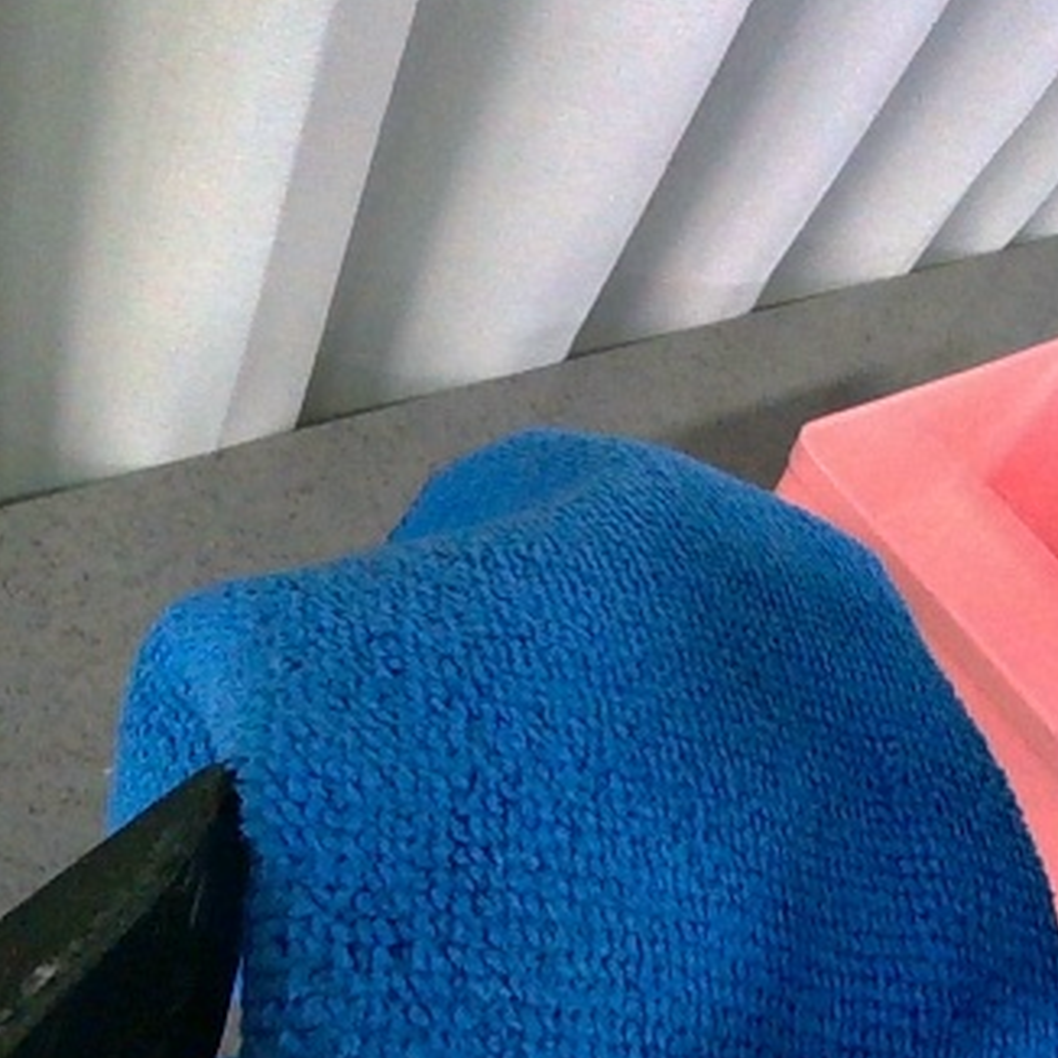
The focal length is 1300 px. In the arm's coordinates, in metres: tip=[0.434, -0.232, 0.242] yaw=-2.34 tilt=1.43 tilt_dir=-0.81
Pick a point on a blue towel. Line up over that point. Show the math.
Blue towel: pixel (663, 991)
Spot straight below the gripper: (724, 884)
Error right in the image ≈ -0.005 m
Error up in the image ≈ -0.009 m
Image right, in the arm's axes = (cos(yaw), sin(yaw)) = (cos(-2.34), sin(-2.34)) = (-0.696, -0.718)
Image up, in the arm's axes = (-sin(yaw), cos(yaw)) = (0.718, -0.696)
Move = error right · image right + error up · image up = -0.005 · (-0.696, -0.718) + (-0.009) · (0.718, -0.696) = (-0.003, 0.010) m
Goal = tip + move = (0.434, -0.232) + (-0.003, 0.010) = (0.431, -0.222) m
Length of the move = √((-0.003)² + 0.010²) = 0.010 m
Lined up to begin with (within 0.02 m)? 0.010 < 0.02, so yes
